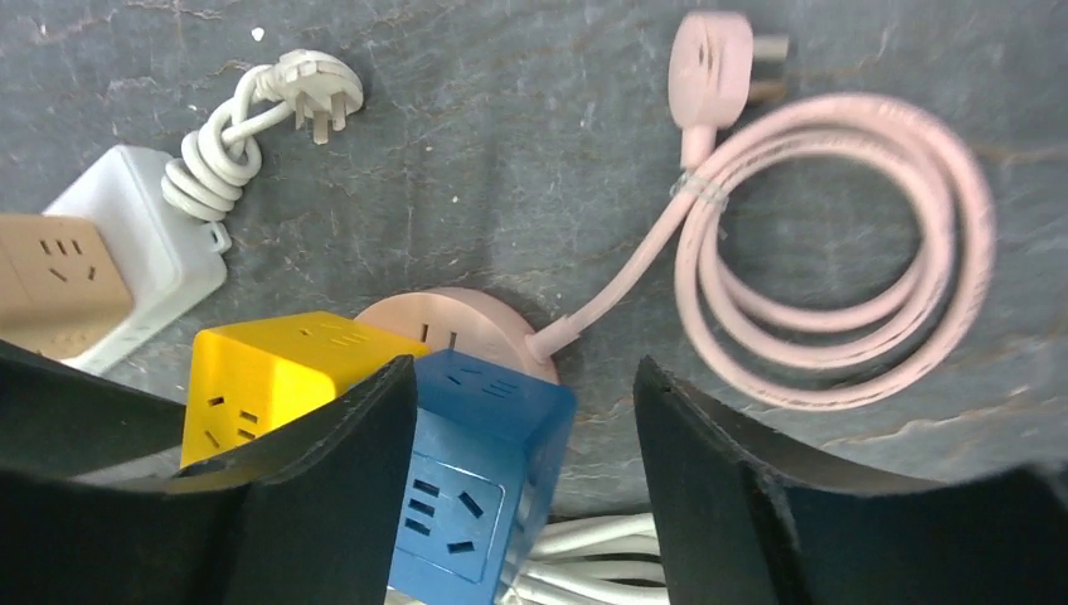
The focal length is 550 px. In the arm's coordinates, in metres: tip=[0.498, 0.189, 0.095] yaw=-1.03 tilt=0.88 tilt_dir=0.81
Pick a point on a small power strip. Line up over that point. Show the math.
Small power strip: pixel (165, 246)
Spot straight below the gripper: (581, 338)
Offset right in the image ≈ -0.198 m
Offset up in the image ≈ 0.039 m
Image right, in the arm's axes = (cos(yaw), sin(yaw)) = (cos(-1.03), sin(-1.03)) = (0.515, -0.857)
Image up, in the arm's axes = (-sin(yaw), cos(yaw)) = (0.857, 0.515)
Move = offset right × image right + offset up × image up = -0.198 × (0.515, -0.857) + 0.039 × (0.857, 0.515) = (-0.069, 0.190) m
Target = tip + move = (0.498, 0.189) + (-0.069, 0.190) = (0.429, 0.379) m
Length of the move = √((-0.069)² + 0.190²) = 0.202 m
Lined up before moving (within 0.02 m)? 0.202 ≥ 0.02, so no
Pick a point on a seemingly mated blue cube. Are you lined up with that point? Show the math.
Seemingly mated blue cube: pixel (495, 412)
Spot straight below the gripper: (581, 338)
Offset right in the image ≈ -0.010 m
Offset up in the image ≈ -0.015 m
Image right, in the arm's axes = (cos(yaw), sin(yaw)) = (cos(-1.03), sin(-1.03)) = (0.515, -0.857)
Image up, in the arm's axes = (-sin(yaw), cos(yaw)) = (0.857, 0.515)
Move = offset right × image right + offset up × image up = -0.010 × (0.515, -0.857) + (-0.015) × (0.857, 0.515) = (-0.018, 0.001) m
Target = tip + move = (0.498, 0.189) + (-0.018, 0.001) = (0.480, 0.190) m
Length of the move = √((-0.018)² + 0.001²) = 0.018 m
Lined up (within 0.02 m)? 0.018 < 0.02, so yes
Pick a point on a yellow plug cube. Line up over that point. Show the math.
Yellow plug cube: pixel (276, 366)
Spot straight below the gripper: (581, 338)
Offset right in the image ≈ -0.079 m
Offset up in the image ≈ -0.004 m
Image right, in the arm's axes = (cos(yaw), sin(yaw)) = (cos(-1.03), sin(-1.03)) = (0.515, -0.857)
Image up, in the arm's axes = (-sin(yaw), cos(yaw)) = (0.857, 0.515)
Move = offset right × image right + offset up × image up = -0.079 × (0.515, -0.857) + (-0.004) × (0.857, 0.515) = (-0.044, 0.066) m
Target = tip + move = (0.498, 0.189) + (-0.044, 0.066) = (0.454, 0.255) m
Length of the move = √((-0.044)² + 0.066²) = 0.079 m
Lined up before moving (within 0.02 m)? 0.079 ≥ 0.02, so no
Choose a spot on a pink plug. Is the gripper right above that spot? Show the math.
Pink plug: pixel (717, 49)
Spot straight below the gripper: (581, 338)
Offset right in the image ≈ 0.050 m
Offset up in the image ≈ 0.096 m
Image right, in the arm's axes = (cos(yaw), sin(yaw)) = (cos(-1.03), sin(-1.03)) = (0.515, -0.857)
Image up, in the arm's axes = (-sin(yaw), cos(yaw)) = (0.857, 0.515)
Move = offset right × image right + offset up × image up = 0.050 × (0.515, -0.857) + 0.096 × (0.857, 0.515) = (0.108, 0.007) m
Target = tip + move = (0.498, 0.189) + (0.108, 0.007) = (0.606, 0.196) m
Length of the move = √(0.108² + 0.007²) = 0.108 m
Lined up (within 0.02 m)? 0.108 ≥ 0.02, so no
